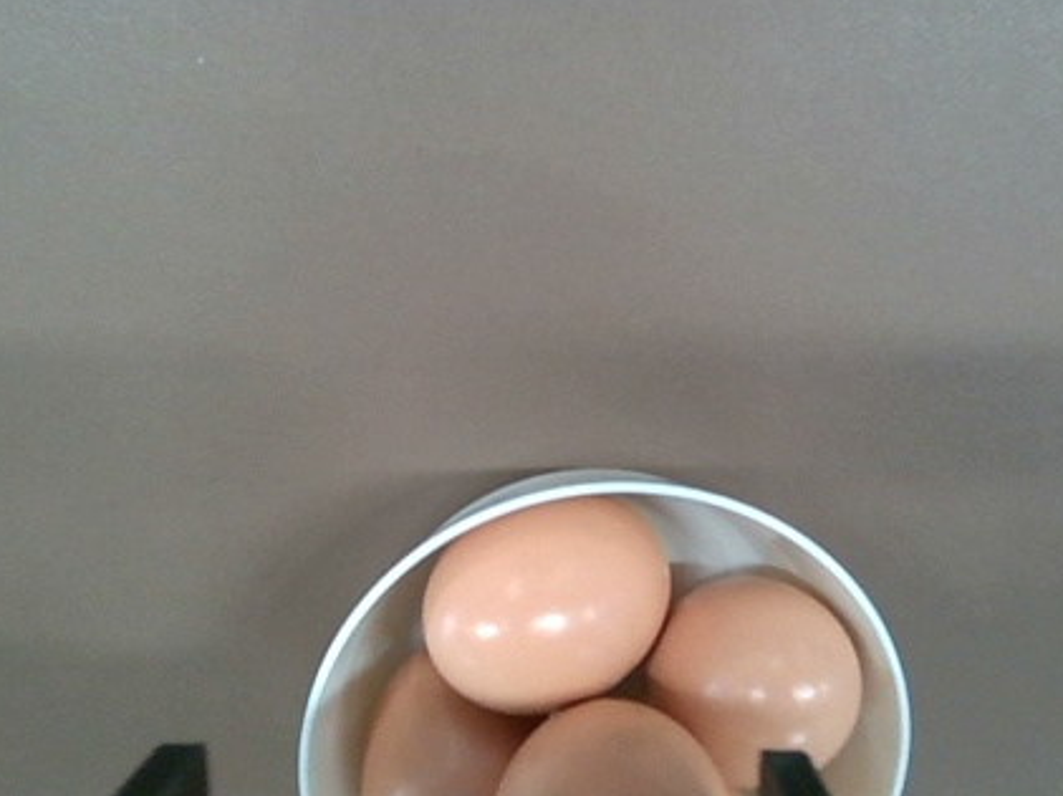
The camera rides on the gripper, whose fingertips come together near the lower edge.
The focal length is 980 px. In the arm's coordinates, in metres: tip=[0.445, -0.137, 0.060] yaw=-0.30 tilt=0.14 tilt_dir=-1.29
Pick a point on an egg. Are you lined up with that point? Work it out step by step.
Egg: at (546, 602)
Going straight down, the gripper lands at: (489, 715)
Error right in the image ≈ 0.011 m
Error up in the image ≈ 0.022 m
Image right, in the arm's axes = (cos(yaw), sin(yaw)) = (cos(-0.30), sin(-0.30)) = (0.955, -0.296)
Image up, in the arm's axes = (-sin(yaw), cos(yaw)) = (0.296, 0.955)
Move = error right · image right + error up · image up = 0.011 · (0.955, -0.296) + 0.022 · (0.296, 0.955) = (0.017, 0.018) m
Goal = tip + move = (0.445, -0.137) + (0.017, 0.018) = (0.462, -0.119) m
Length of the move = √(0.017² + 0.018²) = 0.025 m
Lined up (within 0.02 m)? 0.025 ≥ 0.02, so no
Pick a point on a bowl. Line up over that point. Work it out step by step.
Bowl: at (715, 534)
Going straight down, the gripper lands at: (489, 715)
Error right in the image ≈ 0.049 m
Error up in the image ≈ 0.026 m
Image right, in the arm's axes = (cos(yaw), sin(yaw)) = (cos(-0.30), sin(-0.30)) = (0.955, -0.296)
Image up, in the arm's axes = (-sin(yaw), cos(yaw)) = (0.296, 0.955)
Move = error right · image right + error up · image up = 0.049 · (0.955, -0.296) + 0.026 · (0.296, 0.955) = (0.054, 0.010) m
Goal = tip + move = (0.445, -0.137) + (0.054, 0.010) = (0.499, -0.127) m
Length of the move = √(0.054² + 0.010²) = 0.055 m
Lined up to begin with (within 0.02 m)? 0.055 ≥ 0.02, so no
